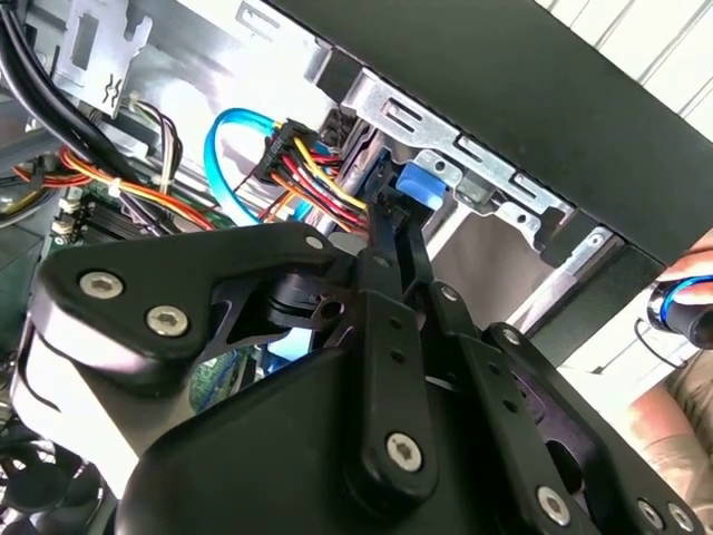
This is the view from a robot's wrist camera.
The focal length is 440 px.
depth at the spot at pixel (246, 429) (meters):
0.064
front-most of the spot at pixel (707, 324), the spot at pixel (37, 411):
spot at pixel (37, 411)
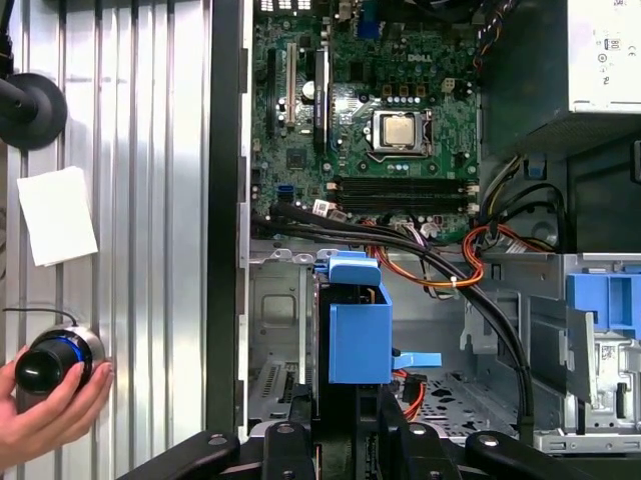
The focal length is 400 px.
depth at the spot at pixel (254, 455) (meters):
0.103
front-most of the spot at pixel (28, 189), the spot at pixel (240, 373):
spot at pixel (240, 373)
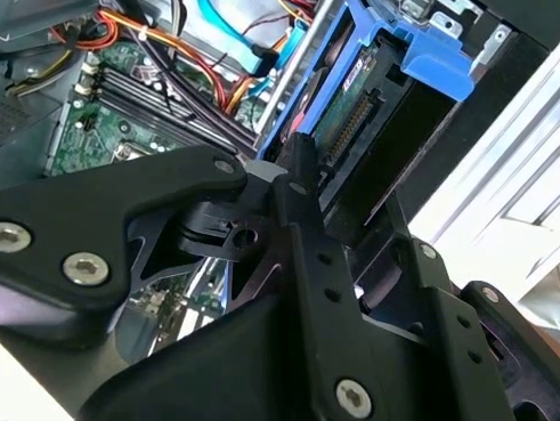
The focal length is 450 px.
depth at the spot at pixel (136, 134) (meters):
0.419
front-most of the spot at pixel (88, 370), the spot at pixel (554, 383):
spot at pixel (88, 370)
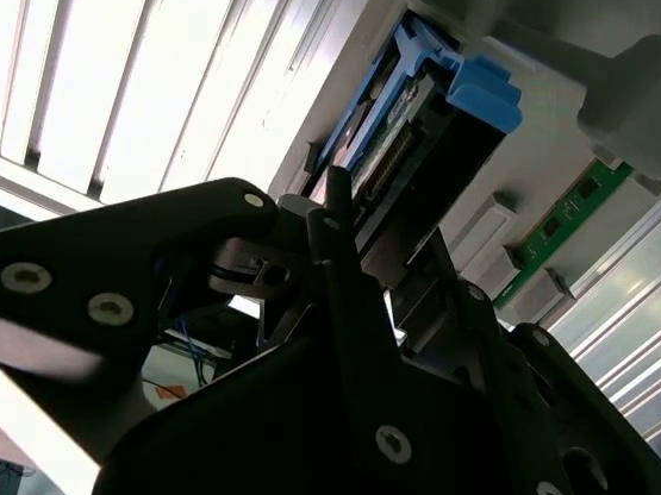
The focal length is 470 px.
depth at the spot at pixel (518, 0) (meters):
0.226
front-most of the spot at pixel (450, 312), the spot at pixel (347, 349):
spot at pixel (347, 349)
